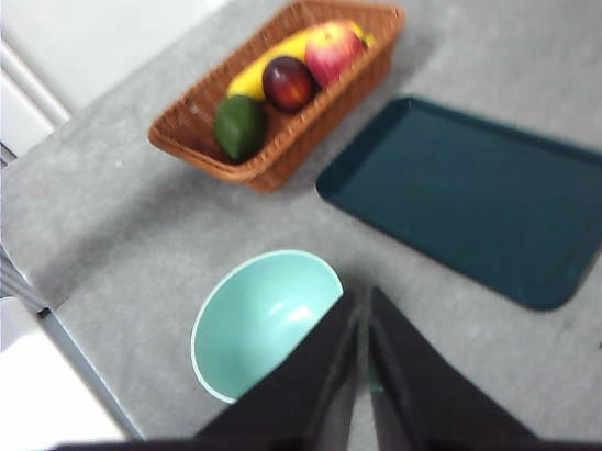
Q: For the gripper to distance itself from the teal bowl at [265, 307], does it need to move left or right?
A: Right
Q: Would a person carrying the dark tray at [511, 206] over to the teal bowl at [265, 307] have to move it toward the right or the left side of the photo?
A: Left
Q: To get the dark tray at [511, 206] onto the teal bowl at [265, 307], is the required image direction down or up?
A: Down
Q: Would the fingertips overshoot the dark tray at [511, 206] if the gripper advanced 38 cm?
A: Yes
